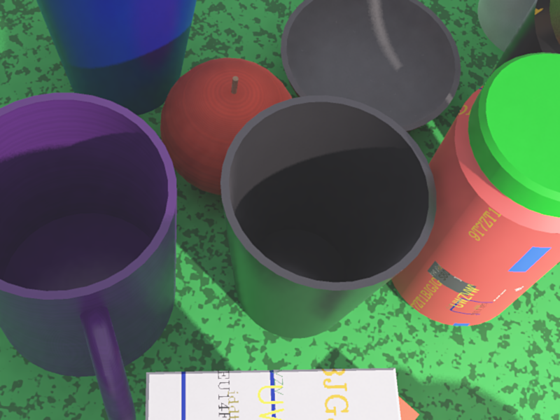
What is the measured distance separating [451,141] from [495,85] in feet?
0.089

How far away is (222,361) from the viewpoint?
0.367 meters

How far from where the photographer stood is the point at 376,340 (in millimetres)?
380

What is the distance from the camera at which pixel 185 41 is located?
15.30 inches

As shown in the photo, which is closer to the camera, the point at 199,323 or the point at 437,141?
the point at 199,323

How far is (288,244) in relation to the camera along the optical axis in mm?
391

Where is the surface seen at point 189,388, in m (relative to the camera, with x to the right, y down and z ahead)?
(-0.023, 0.046, 0.209)

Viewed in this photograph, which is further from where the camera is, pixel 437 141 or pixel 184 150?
pixel 437 141

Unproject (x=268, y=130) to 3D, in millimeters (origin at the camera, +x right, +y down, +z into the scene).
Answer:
(-5, -31, 319)

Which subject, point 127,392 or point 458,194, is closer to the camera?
point 127,392

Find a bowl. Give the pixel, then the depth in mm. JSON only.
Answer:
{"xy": [373, 56], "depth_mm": 446}

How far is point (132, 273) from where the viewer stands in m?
0.273

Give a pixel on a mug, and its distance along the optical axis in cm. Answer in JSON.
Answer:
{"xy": [83, 234], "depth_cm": 38.1}

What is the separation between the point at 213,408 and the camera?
0.208 m

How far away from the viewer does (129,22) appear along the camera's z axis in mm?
334

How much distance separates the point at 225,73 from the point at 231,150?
0.241 feet

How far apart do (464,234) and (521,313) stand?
0.344ft

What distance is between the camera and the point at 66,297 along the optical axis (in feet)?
0.873

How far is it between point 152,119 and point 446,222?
0.566ft
